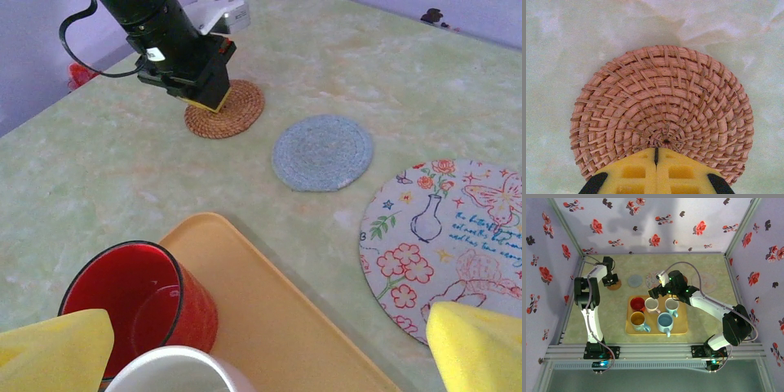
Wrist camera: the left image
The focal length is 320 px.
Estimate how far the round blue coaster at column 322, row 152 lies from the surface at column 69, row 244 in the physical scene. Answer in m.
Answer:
0.298 m.
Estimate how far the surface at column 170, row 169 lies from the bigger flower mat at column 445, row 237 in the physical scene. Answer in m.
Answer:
0.299 m.
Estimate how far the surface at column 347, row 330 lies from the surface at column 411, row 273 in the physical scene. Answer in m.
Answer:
0.072 m.
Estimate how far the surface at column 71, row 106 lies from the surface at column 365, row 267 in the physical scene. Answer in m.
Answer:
0.497 m.
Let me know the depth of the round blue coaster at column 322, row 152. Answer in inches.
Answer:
13.5 in.
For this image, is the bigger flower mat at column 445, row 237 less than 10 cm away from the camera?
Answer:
Nope.
